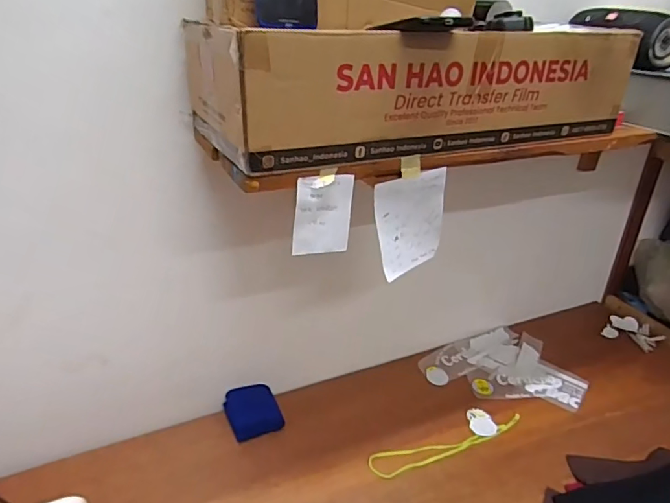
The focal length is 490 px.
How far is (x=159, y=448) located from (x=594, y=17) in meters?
1.253

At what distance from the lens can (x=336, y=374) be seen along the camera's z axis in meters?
1.223

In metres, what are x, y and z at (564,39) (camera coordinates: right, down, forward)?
(0.325, -0.300, 0.698)

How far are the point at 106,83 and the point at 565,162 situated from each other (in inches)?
43.76

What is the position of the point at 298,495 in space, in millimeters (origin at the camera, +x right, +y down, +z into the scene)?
(-71, 470, 951)

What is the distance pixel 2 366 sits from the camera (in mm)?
924

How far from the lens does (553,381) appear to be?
4.118 feet

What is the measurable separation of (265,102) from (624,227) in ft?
4.501

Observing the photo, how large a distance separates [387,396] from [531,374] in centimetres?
39.3

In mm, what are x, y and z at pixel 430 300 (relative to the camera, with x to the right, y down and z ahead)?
(254, 130, 1313)

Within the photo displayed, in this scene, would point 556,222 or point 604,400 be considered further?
point 556,222

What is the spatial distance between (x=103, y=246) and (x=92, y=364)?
25.0 cm

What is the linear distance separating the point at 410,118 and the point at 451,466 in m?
0.730

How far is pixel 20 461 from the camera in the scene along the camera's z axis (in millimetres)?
986

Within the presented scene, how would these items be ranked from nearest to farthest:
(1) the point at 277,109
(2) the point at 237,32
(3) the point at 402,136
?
(2) the point at 237,32
(1) the point at 277,109
(3) the point at 402,136

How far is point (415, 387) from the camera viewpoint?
1214 millimetres

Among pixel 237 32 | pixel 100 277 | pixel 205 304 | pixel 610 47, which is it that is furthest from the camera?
pixel 205 304

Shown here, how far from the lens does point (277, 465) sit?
1.009 metres

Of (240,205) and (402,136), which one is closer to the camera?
(402,136)

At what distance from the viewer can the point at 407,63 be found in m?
0.599

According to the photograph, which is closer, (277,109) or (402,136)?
(277,109)

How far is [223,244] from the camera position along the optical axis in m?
1.045

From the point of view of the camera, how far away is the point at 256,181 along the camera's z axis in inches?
23.01
